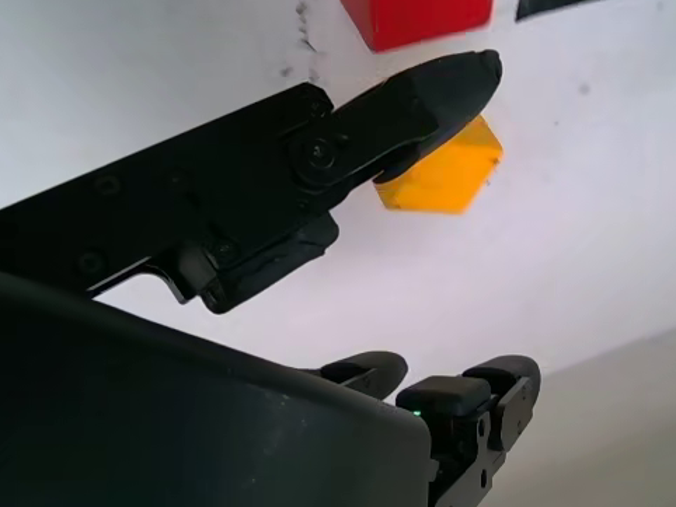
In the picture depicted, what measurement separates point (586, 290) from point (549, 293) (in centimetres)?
5.6

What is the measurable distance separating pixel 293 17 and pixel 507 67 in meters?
0.122

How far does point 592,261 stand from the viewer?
1.692 feet

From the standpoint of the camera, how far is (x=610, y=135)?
365 mm

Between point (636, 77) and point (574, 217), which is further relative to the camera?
point (574, 217)

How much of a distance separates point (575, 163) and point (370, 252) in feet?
0.524

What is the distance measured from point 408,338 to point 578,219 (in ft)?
0.648

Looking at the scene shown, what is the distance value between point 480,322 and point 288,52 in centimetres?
38.3

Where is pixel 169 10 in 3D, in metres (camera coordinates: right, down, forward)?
(-0.066, -0.096, 0.229)

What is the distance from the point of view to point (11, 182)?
27.4 cm

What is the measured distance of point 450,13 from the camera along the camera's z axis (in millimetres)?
204

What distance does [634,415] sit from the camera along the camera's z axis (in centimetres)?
105.1

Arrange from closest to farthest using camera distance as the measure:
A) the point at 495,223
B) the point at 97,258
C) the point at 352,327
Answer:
the point at 97,258 < the point at 495,223 < the point at 352,327

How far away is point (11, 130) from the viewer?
253 millimetres

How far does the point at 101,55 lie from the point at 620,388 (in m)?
1.146

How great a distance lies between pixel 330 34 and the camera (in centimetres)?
25.4

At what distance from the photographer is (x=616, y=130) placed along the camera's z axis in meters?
0.364

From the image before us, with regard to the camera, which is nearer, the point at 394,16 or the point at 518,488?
the point at 394,16

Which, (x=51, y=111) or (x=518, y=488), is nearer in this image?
(x=51, y=111)

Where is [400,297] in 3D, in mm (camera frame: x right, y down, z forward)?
(54, 38, 473)

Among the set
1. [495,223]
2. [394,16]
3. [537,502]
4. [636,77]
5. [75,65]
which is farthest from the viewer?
[537,502]

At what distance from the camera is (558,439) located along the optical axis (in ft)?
3.407

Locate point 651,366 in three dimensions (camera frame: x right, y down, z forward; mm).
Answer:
(663, 238, 1100)
